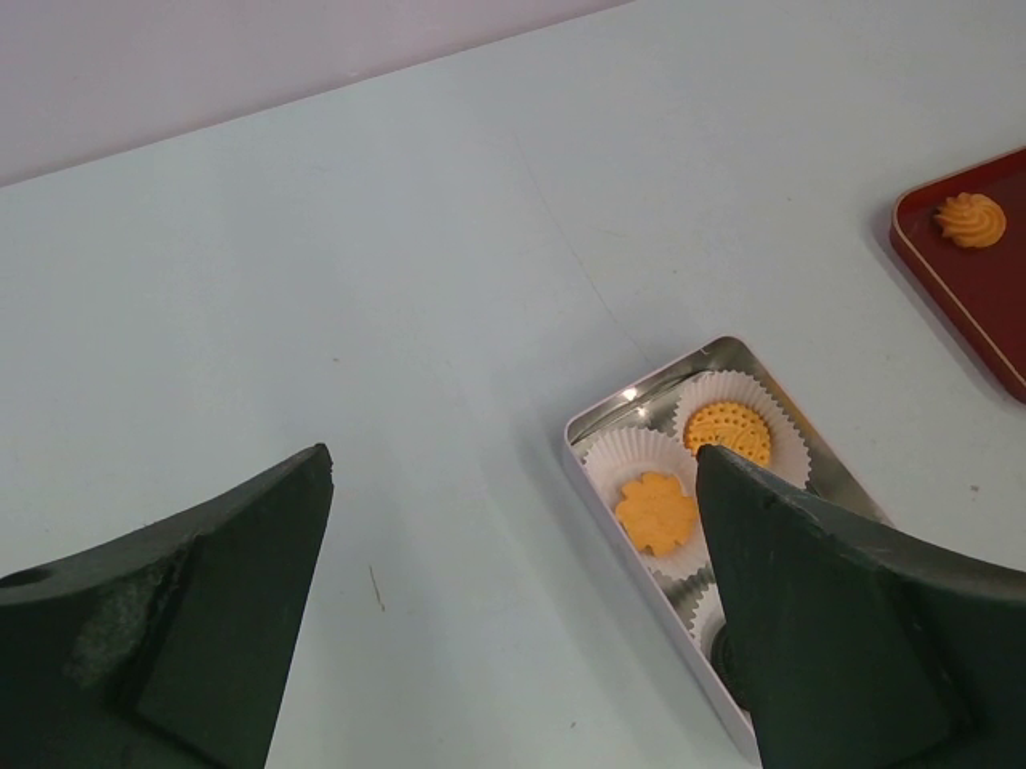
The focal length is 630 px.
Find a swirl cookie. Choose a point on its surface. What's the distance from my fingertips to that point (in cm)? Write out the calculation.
Where the fingertips would meet: at (510, 464), depth ≈ 14.9 cm
Swirl cookie: at (970, 220), depth ≈ 40.1 cm
Ahead = object depth - fingertip depth = 40.1 - 14.9 = 25.2 cm
Right of the fingertips ≈ 29.5 cm
Down from the fingertips ≈ -12.7 cm
Total distance = √(ahead² + right² + down²) = √(25.2² + 29.5² + (-12.7)²) = 40.8 cm
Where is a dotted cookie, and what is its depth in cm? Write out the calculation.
Position in the image: (727, 430)
Edge pixels: (686, 423), (773, 437)
Apparent size = √((773 - 686)² + (437 - 423)²) = 88 px
Physical size ≈ 4.9 cm
Distance = focal length × physical size / apparent size = 630 × 4.9 / 88 = 35.1 cm
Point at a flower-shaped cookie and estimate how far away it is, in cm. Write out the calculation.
Position in the image: (658, 513)
Edge pixels: (634, 478), (681, 545)
Apparent size = √((681 - 634)² + (545 - 478)²) = 82 px
Physical size ≈ 4.2 cm
Distance = focal length × physical size / apparent size = 630 × 4.2 / 82 = 32.3 cm
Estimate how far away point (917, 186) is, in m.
0.408
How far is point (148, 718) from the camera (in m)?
0.077
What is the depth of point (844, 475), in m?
0.312
